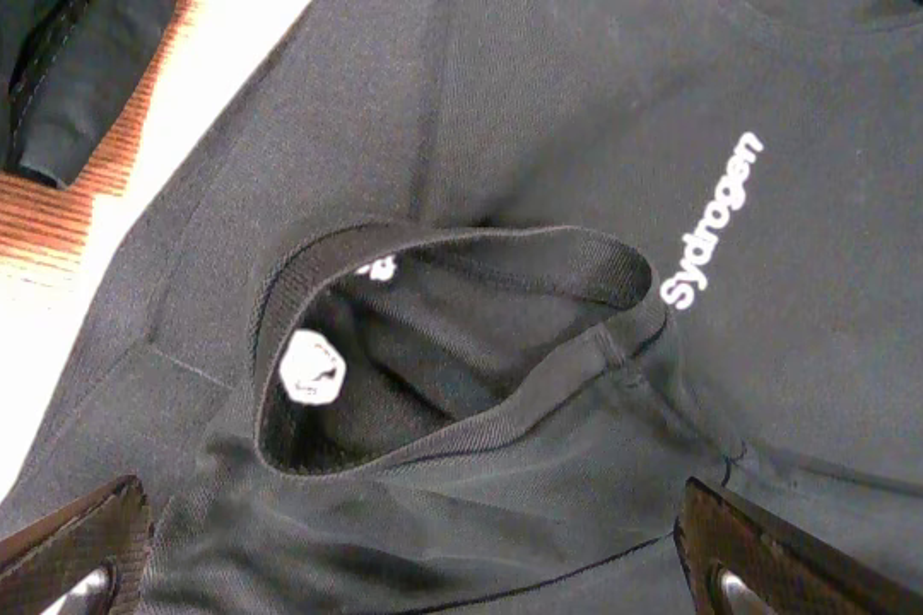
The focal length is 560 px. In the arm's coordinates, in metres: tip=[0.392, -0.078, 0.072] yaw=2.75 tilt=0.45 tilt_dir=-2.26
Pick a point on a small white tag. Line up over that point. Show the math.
Small white tag: pixel (311, 364)
Going straight down, the gripper lands at: (388, 432)
Gap right in the picture: about -0.019 m
Gap up in the picture: about 0.019 m
Picture right, in the arm's axes = (cos(yaw), sin(yaw)) = (cos(2.75), sin(2.75)) = (-0.924, 0.382)
Picture up, in the arm's axes = (-sin(yaw), cos(yaw)) = (-0.382, -0.924)
Move = gap right * picture right + gap up * picture up = -0.019 * (-0.924, 0.382) + 0.019 * (-0.382, -0.924) = (0.010, -0.025) m
Goal = tip + move = (0.392, -0.078) + (0.010, -0.025) = (0.402, -0.103) m
Length of the move = sqrt(0.010^2 + (-0.025)^2) = 0.027 m
Lined up already (within 0.02 m)? 0.027 >= 0.02, so no
